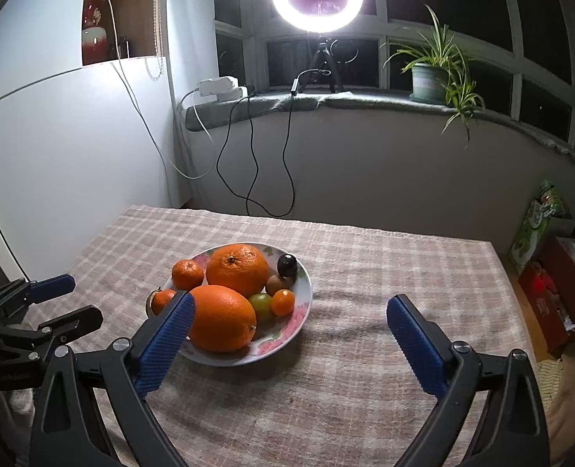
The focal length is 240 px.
[INFO] d(the fruits at (229,293), the checked tabletop at (366,262)): 202 mm.
[INFO] depth of the fruits at (229,293): 211 mm.
[INFO] relative depth pixel (340,63) wrt the flowered plate at (302,293): 816 mm.
[INFO] closer one (the checked tabletop at (366,262), pixel (265,107)): The checked tabletop at (366,262).
[INFO] pixel (399,58) depth from viewpoint: 910 mm.
[INFO] farther from viewpoint pixel (389,62) vs pixel (289,149): Pixel (389,62).
[INFO] pixel (220,272) distance from lens: 250 mm.
[INFO] pixel (150,63) z distance from camera: 484 mm.
